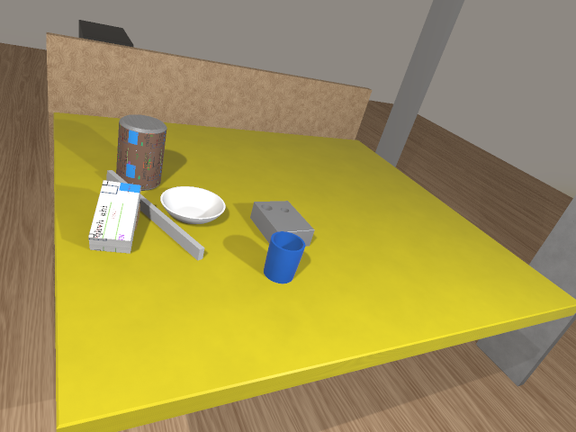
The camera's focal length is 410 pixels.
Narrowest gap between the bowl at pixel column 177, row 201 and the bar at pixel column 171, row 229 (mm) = 7 millimetres
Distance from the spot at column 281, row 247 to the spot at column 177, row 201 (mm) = 204 millimetres
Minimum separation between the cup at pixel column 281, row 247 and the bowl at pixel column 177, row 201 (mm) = 107 millimetres
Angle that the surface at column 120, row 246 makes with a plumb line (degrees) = 21 degrees
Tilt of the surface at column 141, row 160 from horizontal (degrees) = 90 degrees
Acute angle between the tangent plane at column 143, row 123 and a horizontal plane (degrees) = 0 degrees
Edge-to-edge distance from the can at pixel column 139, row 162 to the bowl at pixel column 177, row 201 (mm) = 44 millimetres
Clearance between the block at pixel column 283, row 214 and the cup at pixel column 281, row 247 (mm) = 35 millimetres
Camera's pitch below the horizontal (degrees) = 28 degrees
